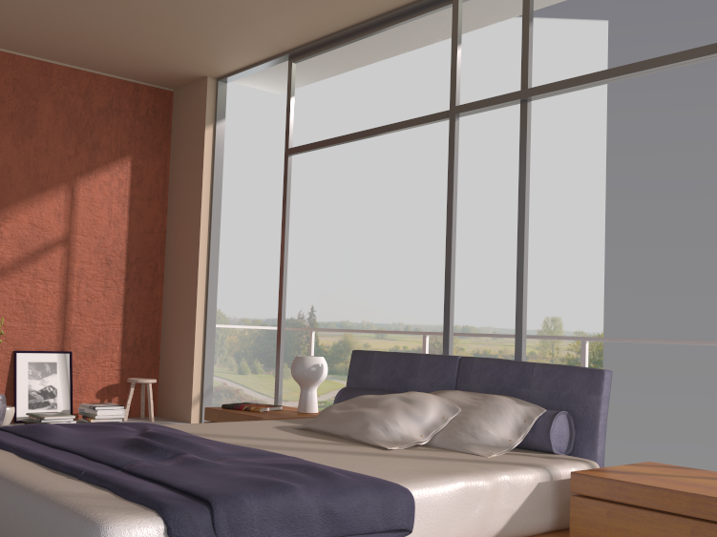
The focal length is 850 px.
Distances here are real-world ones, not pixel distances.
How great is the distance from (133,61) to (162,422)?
2.93 m

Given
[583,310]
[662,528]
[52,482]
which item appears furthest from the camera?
[583,310]

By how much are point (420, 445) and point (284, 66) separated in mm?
3955

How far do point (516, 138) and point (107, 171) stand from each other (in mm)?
18801

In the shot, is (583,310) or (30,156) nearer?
(30,156)

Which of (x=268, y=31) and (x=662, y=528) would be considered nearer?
(x=662, y=528)

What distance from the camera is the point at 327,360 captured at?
2377 centimetres

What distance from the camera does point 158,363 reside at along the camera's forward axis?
7.32 metres

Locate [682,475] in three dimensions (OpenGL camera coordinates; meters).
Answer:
(1.22, -0.78, -3.22)

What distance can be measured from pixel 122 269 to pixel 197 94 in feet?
5.30

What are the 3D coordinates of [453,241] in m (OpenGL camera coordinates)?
(0.55, 0.16, -4.99)

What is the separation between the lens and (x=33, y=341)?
661 cm

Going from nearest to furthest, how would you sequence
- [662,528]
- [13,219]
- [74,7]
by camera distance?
[662,528]
[74,7]
[13,219]

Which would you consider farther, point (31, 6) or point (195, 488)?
point (31, 6)

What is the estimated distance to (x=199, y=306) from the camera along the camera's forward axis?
6.94 meters

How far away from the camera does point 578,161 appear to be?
80.1 feet

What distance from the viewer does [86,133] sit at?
6.96 meters

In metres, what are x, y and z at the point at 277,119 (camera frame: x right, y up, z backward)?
(-2.33, 4.27, -24.24)

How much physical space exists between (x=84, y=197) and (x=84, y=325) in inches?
41.5

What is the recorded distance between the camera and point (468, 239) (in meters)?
24.1

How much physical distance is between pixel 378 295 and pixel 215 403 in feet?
18.1

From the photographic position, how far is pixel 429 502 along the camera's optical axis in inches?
112

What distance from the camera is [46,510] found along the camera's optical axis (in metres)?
2.33
